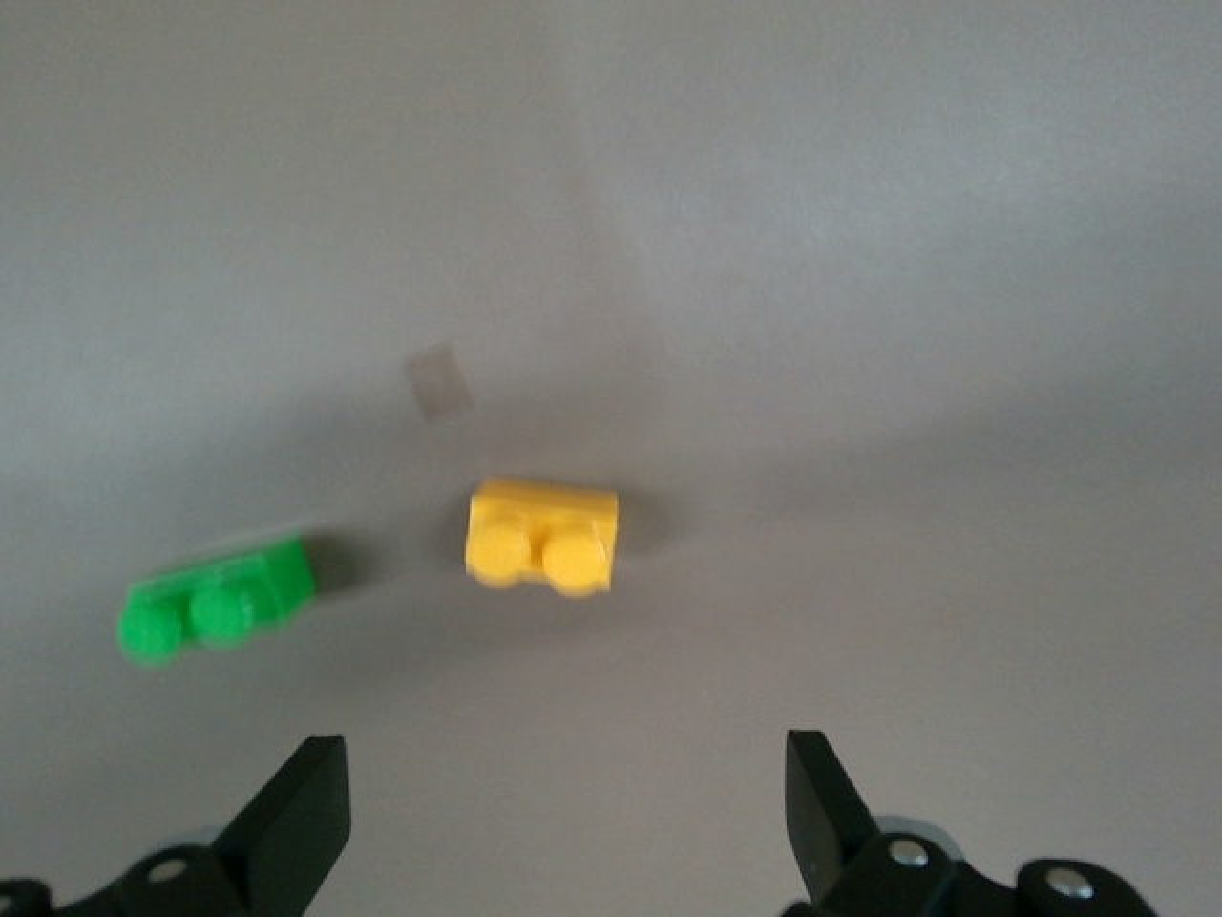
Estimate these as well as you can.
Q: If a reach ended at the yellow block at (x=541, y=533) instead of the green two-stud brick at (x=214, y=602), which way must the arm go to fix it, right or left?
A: left
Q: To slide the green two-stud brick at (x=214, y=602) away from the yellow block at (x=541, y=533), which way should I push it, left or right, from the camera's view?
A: left
